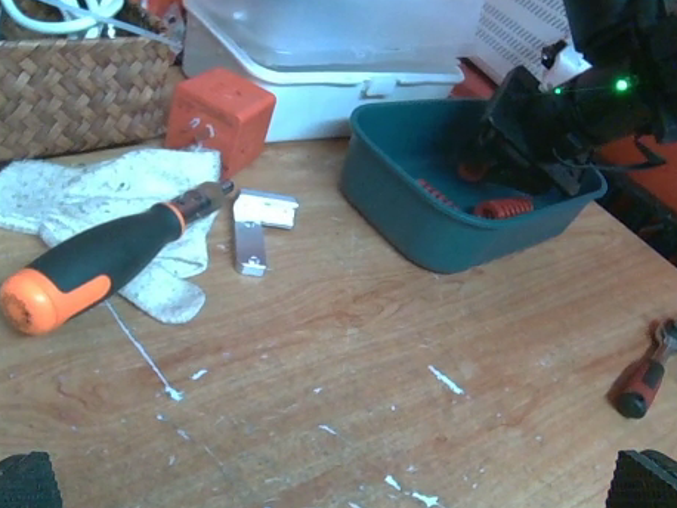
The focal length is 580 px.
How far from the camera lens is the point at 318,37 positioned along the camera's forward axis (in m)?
0.473

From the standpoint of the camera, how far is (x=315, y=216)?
46.1 cm

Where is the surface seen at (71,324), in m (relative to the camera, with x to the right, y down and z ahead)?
(-0.146, 0.038, 0.310)

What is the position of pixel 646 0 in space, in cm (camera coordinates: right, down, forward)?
(19.2, -15.8, 36.6)

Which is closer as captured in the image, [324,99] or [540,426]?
[540,426]

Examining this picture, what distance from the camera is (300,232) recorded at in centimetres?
44.0

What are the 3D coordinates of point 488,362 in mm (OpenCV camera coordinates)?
(104, 75, 399)

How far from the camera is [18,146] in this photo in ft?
1.222

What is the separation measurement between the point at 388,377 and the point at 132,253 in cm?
16.9

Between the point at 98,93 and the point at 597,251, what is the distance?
0.473 metres

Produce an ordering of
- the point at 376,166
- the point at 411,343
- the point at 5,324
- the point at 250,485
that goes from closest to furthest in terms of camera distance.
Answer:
the point at 250,485 → the point at 5,324 → the point at 411,343 → the point at 376,166

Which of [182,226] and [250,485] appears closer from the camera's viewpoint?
[250,485]

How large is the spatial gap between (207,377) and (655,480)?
10.35 inches

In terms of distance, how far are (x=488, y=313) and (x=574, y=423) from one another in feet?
0.327

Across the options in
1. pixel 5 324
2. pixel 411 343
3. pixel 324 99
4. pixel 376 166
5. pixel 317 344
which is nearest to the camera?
pixel 5 324

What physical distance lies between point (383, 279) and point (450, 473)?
0.155 m

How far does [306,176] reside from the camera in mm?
502

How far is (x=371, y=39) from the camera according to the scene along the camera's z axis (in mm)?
508

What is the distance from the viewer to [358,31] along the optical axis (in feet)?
1.620

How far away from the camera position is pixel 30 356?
28.7cm

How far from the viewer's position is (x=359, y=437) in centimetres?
31.7

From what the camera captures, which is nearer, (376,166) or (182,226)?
(182,226)

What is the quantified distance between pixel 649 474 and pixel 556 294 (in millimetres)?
436
